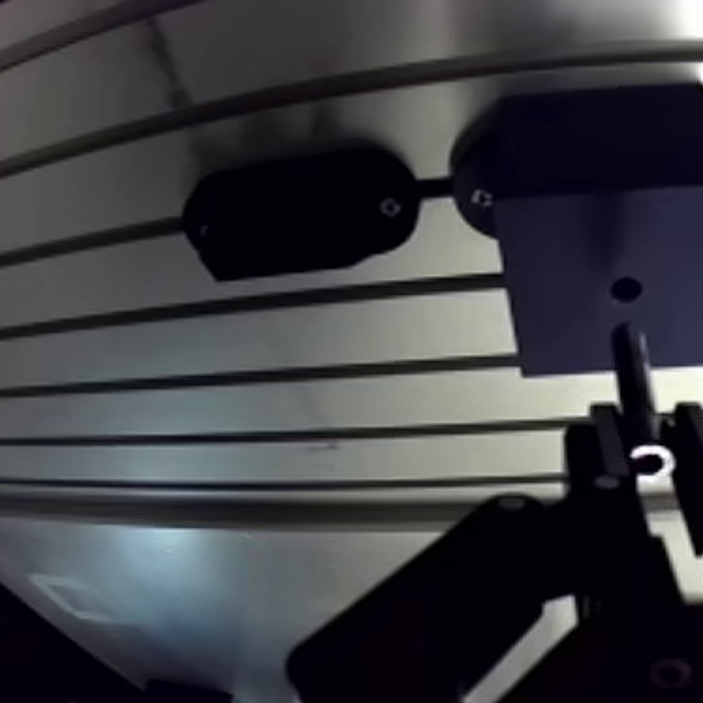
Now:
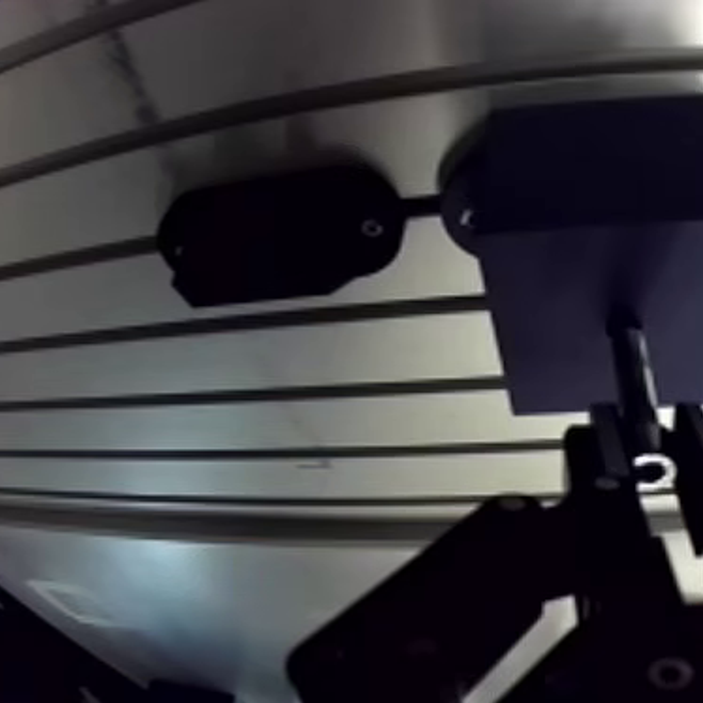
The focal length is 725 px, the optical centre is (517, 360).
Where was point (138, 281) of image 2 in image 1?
[157, 262]
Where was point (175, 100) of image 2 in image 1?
[207, 85]
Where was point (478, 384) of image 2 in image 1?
[490, 362]
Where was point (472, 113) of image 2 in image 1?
[483, 100]
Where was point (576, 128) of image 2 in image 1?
[581, 112]
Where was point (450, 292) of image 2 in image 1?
[465, 269]
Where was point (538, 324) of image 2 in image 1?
[549, 285]
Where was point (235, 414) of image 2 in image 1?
[248, 396]
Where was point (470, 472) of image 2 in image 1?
[476, 453]
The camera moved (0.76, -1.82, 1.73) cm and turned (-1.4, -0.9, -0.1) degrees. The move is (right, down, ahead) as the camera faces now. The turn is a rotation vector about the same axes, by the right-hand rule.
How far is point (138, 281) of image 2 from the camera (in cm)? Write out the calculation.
Same point in image 1: (157, 262)
Lens distortion: too large to triangulate
Depth ≈ 29.3 cm
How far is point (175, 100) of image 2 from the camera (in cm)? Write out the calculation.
Same point in image 1: (207, 85)
Lens distortion: too large to triangulate
Depth ≈ 22.6 cm
